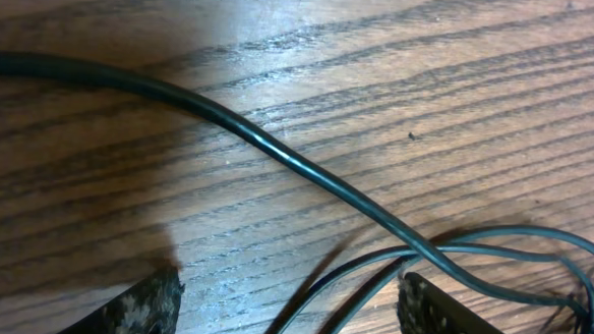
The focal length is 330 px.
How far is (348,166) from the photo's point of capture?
4.27 inches

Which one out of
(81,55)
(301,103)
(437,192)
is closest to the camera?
(81,55)

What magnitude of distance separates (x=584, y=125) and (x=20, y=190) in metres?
0.203

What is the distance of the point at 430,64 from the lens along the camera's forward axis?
4.23 inches

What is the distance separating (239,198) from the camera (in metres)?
0.099

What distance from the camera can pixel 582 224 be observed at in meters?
0.163

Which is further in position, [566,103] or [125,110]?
[566,103]

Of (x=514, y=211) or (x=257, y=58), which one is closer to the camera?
(x=257, y=58)

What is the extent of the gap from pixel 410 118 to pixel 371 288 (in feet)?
0.214

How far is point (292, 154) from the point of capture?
100mm

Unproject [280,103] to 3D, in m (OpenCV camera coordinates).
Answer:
(-0.005, -0.018, 0.095)

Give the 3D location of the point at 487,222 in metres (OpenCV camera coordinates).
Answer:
(0.080, 0.023, 0.139)

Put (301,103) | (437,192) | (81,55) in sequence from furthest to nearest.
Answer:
(437,192) > (301,103) > (81,55)

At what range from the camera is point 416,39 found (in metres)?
0.103

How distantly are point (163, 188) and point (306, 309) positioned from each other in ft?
0.223

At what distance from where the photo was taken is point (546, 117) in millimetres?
133

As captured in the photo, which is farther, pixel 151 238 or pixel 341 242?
pixel 341 242

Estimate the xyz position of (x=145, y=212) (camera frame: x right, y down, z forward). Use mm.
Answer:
(-42, 13, 91)

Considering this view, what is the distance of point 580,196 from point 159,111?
18.6cm

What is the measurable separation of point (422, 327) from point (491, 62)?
0.301ft

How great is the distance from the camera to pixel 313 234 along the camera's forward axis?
112mm

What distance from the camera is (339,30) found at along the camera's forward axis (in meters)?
0.094
